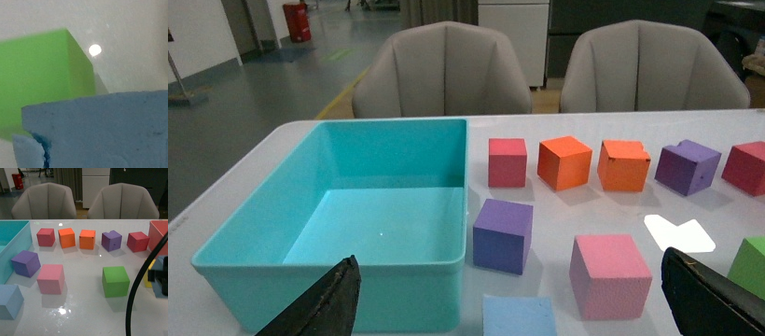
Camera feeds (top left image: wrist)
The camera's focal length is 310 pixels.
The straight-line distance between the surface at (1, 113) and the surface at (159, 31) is 5.6 inches.
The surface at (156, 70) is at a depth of 9.7 inches.
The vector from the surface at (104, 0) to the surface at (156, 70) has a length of 3.4 inches.
